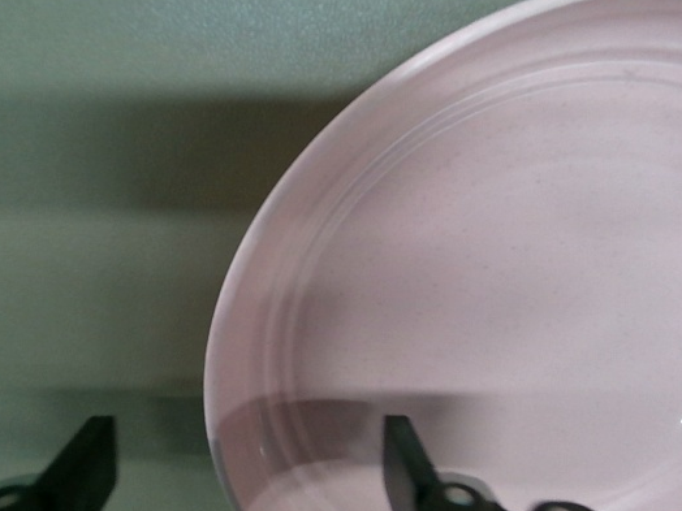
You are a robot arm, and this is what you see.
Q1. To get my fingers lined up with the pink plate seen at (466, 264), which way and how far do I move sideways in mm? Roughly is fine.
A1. right: 60

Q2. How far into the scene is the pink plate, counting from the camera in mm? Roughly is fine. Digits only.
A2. 136

